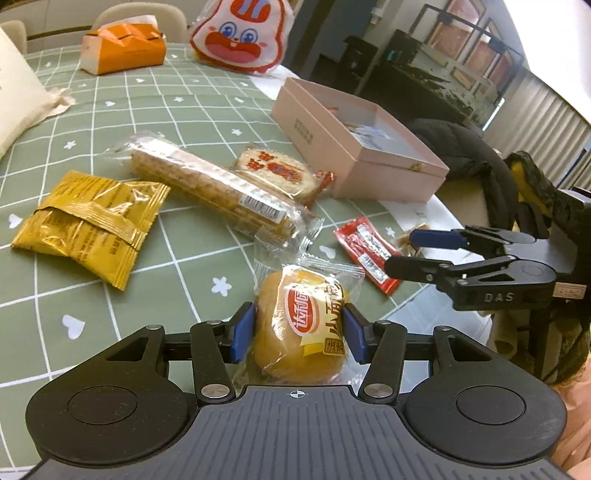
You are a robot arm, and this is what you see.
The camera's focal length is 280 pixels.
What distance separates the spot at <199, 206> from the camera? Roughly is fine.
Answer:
21 centimetres
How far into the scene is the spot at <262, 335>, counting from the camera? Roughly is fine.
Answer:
12 centimetres
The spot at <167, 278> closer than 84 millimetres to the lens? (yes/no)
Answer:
no
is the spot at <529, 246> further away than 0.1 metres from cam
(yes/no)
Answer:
yes
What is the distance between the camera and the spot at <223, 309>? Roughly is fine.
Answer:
16 centimetres
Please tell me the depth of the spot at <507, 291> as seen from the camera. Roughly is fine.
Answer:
14 centimetres
